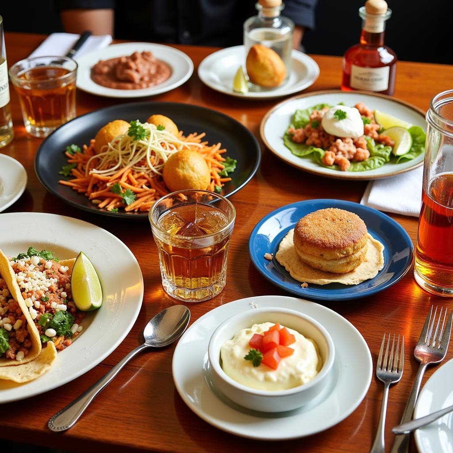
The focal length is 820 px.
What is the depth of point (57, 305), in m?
0.72
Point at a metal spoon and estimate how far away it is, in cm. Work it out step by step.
Location: (153, 339)
Edges: (51, 430), (187, 308)
Size in pixels = sqrt((187 - 51)**2 + (430 - 308)**2) = 183 px
Real size ~ 15.9 cm
Distance from the camera = focal length * real size / size in pixels = 820 * 15.9 / 183 = 71.2 cm
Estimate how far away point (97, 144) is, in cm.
94.4
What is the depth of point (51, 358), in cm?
67.3
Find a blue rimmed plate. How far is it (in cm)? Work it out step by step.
Location: (330, 291)
Edges: (248, 243), (413, 256)
Size in pixels = sqrt((413 - 248)**2 + (256 - 243)**2) = 166 px
Real size ~ 16.2 cm
Distance from the camera = focal length * real size / size in pixels = 820 * 16.2 / 166 = 80.0 cm
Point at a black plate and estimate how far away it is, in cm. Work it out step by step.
Location: (141, 112)
Edges: (36, 155), (251, 136)
Size in pixels = sqrt((251 - 36)**2 + (155 - 136)**2) = 216 px
Real size ~ 26.3 cm
Distance from the camera = focal length * real size / size in pixels = 820 * 26.3 / 216 = 99.8 cm
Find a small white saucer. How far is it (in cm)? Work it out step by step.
Location: (279, 422)
Edges: (173, 376), (372, 374)
Size in pixels = sqrt((372 - 173)**2 + (376 - 374)**2) = 199 px
Real size ~ 15.8 cm
Distance from the camera = focal length * real size / size in pixels = 820 * 15.8 / 199 = 65.1 cm
